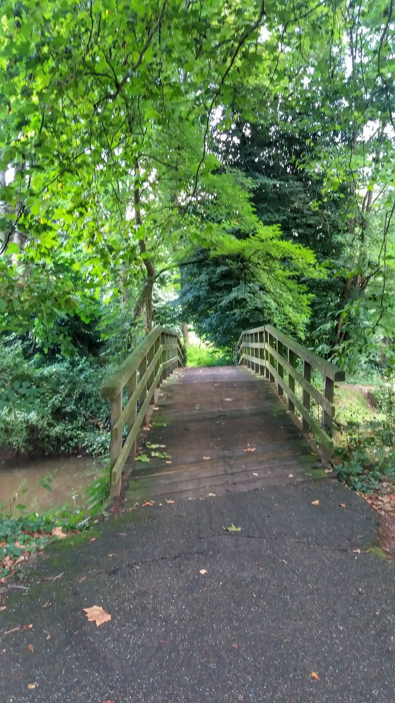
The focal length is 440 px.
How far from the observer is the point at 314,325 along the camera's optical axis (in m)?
13.4

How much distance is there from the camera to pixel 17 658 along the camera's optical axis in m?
2.07

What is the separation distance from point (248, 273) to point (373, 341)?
185 inches

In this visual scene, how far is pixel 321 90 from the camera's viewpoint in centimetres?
645

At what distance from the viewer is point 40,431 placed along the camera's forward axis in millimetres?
10672

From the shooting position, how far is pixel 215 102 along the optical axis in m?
4.59

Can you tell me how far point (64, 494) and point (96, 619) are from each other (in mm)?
7054

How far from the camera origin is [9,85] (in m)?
3.50

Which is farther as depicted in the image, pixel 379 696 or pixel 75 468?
pixel 75 468

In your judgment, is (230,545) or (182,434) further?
(182,434)

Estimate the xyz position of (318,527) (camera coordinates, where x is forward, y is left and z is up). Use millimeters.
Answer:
(3342, -922, -1340)

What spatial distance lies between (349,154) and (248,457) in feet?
18.8

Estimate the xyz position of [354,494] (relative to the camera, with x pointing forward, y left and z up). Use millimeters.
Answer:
(3916, -1404, -1272)

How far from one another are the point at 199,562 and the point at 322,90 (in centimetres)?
618

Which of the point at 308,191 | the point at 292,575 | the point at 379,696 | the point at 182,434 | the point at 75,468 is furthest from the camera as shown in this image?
the point at 308,191

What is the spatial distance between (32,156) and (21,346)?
8215mm

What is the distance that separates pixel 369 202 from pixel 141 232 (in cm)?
754

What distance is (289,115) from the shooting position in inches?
470

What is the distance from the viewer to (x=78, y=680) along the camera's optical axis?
1918 mm

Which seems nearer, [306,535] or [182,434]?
[306,535]

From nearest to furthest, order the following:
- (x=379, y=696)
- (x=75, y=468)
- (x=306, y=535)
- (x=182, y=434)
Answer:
(x=379, y=696), (x=306, y=535), (x=182, y=434), (x=75, y=468)

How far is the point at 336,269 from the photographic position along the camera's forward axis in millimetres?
11336

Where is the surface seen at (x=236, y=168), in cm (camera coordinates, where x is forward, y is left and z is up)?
(1300, -115, 542)
